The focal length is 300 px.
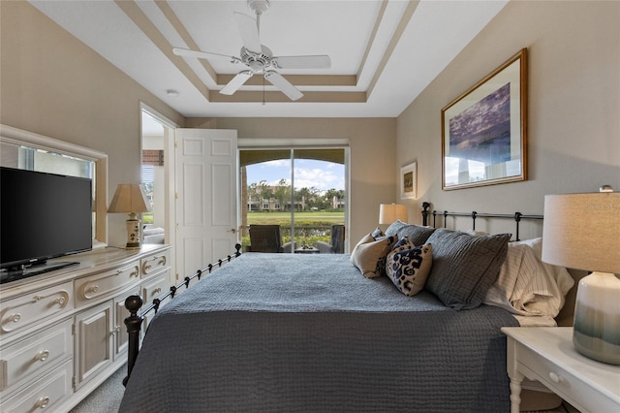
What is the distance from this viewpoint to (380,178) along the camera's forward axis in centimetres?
443

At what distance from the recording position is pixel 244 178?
4777 mm

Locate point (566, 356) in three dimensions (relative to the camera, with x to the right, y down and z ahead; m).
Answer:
(0.90, 0.53, 1.04)

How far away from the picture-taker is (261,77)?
11.7 ft

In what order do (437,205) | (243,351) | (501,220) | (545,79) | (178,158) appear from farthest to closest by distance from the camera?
1. (178,158)
2. (437,205)
3. (501,220)
4. (545,79)
5. (243,351)

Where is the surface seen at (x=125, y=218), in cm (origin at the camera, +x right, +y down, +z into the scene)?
(-177, 12, 283)

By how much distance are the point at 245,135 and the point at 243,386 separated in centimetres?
376

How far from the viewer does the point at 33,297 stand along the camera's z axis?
148 centimetres

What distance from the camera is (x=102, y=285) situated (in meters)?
1.93

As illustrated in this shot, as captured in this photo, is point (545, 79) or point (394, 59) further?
point (394, 59)

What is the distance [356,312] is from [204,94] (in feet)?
10.7

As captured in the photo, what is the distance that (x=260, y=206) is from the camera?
188 inches

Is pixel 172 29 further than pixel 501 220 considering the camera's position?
Yes

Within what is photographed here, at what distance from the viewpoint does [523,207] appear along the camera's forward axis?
70.7 inches

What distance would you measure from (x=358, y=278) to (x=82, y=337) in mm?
1759

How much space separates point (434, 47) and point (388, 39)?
398 millimetres

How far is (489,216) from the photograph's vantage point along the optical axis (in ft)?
6.98

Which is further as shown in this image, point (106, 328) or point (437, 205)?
point (437, 205)

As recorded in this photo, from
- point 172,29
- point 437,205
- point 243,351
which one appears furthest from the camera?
point 437,205

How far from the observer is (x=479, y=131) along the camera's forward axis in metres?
2.23

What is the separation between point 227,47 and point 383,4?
152 cm

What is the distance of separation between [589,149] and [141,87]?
3721mm

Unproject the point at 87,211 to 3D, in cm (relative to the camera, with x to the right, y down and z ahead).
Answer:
(-163, 4, 217)
